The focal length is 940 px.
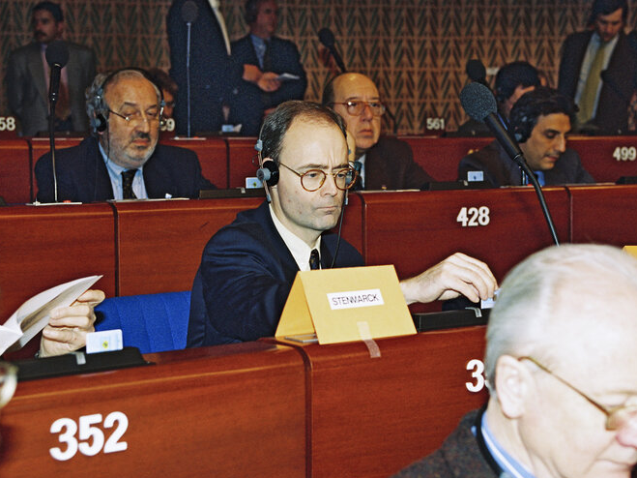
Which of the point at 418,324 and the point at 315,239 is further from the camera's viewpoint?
the point at 315,239

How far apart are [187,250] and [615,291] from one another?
2.07 m

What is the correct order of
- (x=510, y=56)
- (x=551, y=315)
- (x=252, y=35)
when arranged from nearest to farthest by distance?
1. (x=551, y=315)
2. (x=252, y=35)
3. (x=510, y=56)

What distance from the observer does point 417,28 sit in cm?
1030

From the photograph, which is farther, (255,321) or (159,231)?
(159,231)

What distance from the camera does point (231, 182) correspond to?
4925mm

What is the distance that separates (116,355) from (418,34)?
936 cm

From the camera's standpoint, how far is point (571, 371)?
1.07 m

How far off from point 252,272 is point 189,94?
4.06m

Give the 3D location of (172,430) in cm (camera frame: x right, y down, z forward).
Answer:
(-21, 27, 132)

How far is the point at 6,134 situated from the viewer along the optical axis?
20.6ft

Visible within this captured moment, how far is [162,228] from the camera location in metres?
2.97

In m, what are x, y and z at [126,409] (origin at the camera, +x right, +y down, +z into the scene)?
(-0.26, 0.23, 1.28)

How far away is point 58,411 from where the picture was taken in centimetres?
123

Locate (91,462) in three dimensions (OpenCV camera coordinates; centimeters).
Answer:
(-31, 30, 126)

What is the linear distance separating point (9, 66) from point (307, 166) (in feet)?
20.8

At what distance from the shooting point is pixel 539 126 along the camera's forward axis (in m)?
4.72

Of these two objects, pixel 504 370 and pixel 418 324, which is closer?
pixel 504 370

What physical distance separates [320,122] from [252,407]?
107cm

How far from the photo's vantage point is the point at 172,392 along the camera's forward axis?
1.33 meters

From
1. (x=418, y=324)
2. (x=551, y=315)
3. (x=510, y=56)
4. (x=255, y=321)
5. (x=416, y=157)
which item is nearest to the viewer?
(x=551, y=315)

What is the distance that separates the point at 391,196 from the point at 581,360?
7.33ft

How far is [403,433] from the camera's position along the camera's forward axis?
5.03ft
